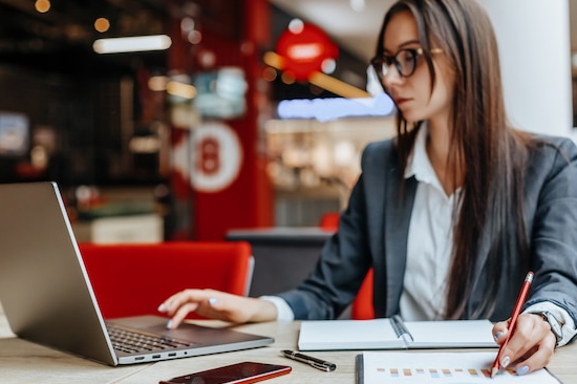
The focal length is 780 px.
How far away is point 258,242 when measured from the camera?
3228 mm

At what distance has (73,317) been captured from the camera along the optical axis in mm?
1280

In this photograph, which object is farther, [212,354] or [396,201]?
[396,201]

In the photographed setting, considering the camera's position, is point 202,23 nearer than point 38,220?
No

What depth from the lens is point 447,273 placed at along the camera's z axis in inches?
69.4

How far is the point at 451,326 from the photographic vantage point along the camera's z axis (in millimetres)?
1465

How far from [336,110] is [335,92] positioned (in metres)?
0.42

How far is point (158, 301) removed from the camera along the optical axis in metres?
2.12

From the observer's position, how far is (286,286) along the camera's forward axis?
310cm

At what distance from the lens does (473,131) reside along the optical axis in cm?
175

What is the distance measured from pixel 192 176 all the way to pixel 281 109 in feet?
21.9

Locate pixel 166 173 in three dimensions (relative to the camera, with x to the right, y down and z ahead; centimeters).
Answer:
(-133, -20, 845)

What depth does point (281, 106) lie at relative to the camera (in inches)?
590

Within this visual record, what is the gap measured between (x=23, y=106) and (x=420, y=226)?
12353 millimetres

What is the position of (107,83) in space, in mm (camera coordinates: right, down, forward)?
(-3347, -2008, 14365)

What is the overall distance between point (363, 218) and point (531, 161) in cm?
44

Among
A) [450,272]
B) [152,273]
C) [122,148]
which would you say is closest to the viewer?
[450,272]

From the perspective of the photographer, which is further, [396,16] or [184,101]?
[184,101]

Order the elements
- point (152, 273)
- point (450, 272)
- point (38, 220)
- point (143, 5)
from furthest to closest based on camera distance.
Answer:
point (143, 5) > point (152, 273) > point (450, 272) > point (38, 220)

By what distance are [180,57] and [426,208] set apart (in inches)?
260

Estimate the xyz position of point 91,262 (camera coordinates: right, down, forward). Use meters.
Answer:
(-0.55, 0.20, 2.18)

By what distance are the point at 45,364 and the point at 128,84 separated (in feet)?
44.2

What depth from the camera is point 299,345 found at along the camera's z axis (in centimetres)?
134
